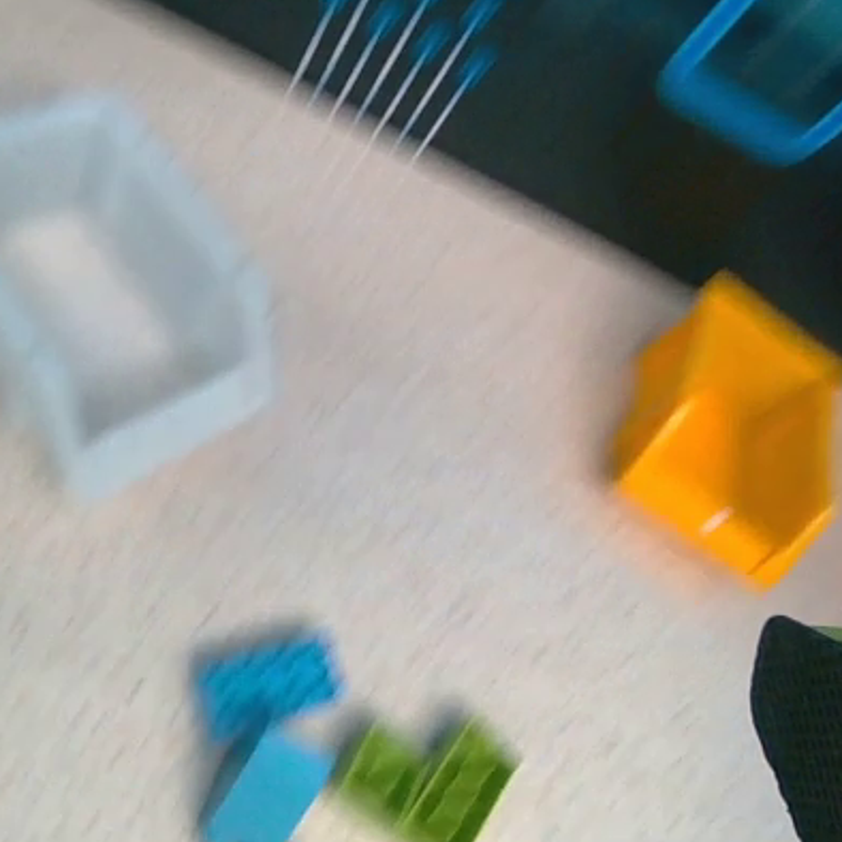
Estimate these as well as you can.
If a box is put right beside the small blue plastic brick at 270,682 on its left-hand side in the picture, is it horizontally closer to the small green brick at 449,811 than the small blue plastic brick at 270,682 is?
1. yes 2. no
2. no
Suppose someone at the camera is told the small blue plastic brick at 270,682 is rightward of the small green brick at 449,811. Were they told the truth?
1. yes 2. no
2. no
